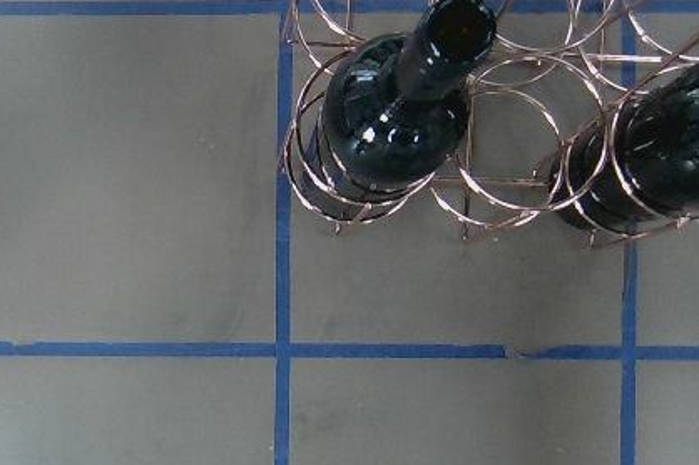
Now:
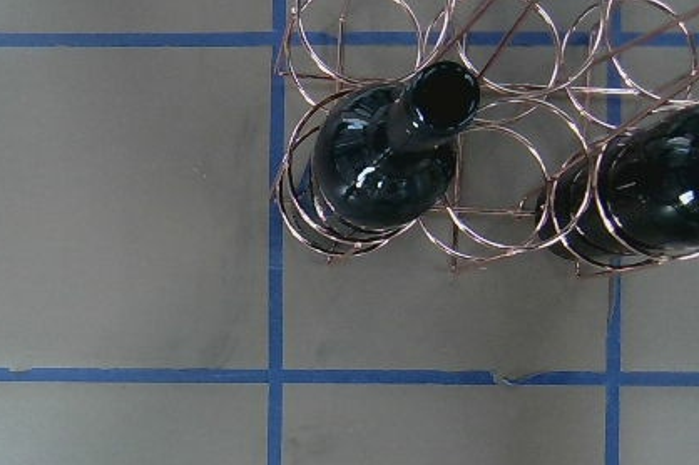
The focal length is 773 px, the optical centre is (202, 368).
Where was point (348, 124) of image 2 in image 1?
[358, 76]
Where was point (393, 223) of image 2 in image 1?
[405, 181]
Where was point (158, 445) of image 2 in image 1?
[163, 421]
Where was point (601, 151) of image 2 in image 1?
[617, 109]
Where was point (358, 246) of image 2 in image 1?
[368, 209]
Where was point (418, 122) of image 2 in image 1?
[433, 58]
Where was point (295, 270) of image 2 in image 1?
[303, 242]
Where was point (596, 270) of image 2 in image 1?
[611, 238]
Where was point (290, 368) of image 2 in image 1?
[298, 342]
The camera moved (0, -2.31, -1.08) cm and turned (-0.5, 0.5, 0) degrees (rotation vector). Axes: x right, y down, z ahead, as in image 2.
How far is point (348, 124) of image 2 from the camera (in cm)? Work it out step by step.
In image 1: (358, 76)
Lens distortion: small
Without the rotation = (358, 76) rotated by (0.5, -0.5, 0) degrees = (352, 69)
Shift in y = 69 - 124 = -55 px
Pixels from centre = 69 - 368 = -299 px
Depth = (focal length * move down - pixels from centre * move ahead) / shift = (773 * (-2.31) - (-299) * (-1.08)) / (-55) = (-1785.63 - 322.92) / (-55) = -2108.55 / (-55) = 38.3 cm
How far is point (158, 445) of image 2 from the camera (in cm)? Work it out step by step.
In image 1: (163, 421)
Lens distortion: small
Without the rotation = (163, 421) rotated by (0.5, -0.5, 0) degrees = (156, 414)
Shift in y = 414 - 445 = -31 px
Pixels from centre = 414 - 368 = 46 px
Depth = (focal length * move down - pixels from centre * move ahead) / shift = (773 * (-2.31) - 46 * (-1.08)) / (-31) = (-1785.63 - (-49.68)) / (-31) = -1735.95 / (-31) = 56.0 cm
